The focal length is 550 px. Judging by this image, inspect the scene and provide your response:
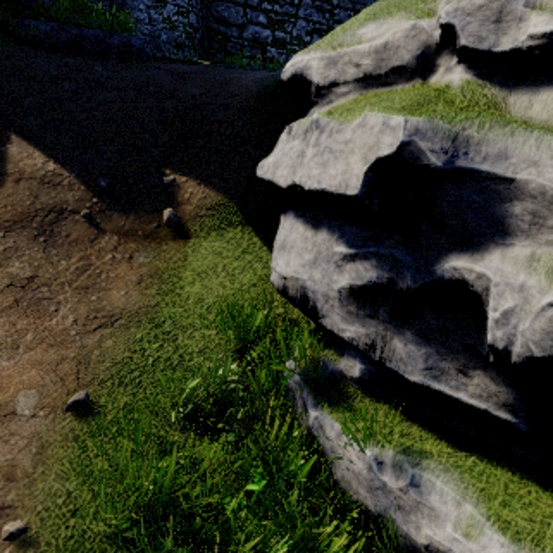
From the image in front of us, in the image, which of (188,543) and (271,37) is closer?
(188,543)

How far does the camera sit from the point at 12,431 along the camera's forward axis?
6.12 metres

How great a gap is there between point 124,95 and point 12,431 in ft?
26.1

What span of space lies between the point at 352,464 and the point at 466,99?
396cm

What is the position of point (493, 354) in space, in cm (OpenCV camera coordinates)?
(182, 60, 484)

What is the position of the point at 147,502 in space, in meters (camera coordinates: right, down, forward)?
(-1.27, 2.14, 5.87)

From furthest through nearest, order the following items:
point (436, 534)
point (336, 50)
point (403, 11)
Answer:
point (336, 50)
point (403, 11)
point (436, 534)

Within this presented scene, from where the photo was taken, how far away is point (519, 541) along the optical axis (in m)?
5.08

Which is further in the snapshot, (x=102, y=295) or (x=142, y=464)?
(x=102, y=295)

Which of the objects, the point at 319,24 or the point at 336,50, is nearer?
the point at 336,50

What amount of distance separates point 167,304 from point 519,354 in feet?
17.3

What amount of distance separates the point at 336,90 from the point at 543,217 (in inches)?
124

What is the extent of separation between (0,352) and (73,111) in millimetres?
5971

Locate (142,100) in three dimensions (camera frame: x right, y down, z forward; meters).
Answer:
(-2.98, -3.93, 11.67)

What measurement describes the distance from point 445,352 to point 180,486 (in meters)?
2.98

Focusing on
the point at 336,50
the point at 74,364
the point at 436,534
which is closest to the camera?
the point at 436,534

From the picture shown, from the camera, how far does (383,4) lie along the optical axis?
6.57 meters

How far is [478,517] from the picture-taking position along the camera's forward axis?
526 cm

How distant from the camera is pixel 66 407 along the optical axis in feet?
21.3

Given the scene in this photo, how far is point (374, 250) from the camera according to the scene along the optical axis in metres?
5.62

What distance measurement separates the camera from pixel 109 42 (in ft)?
46.4

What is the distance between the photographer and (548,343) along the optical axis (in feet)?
14.2

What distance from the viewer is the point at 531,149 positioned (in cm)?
449
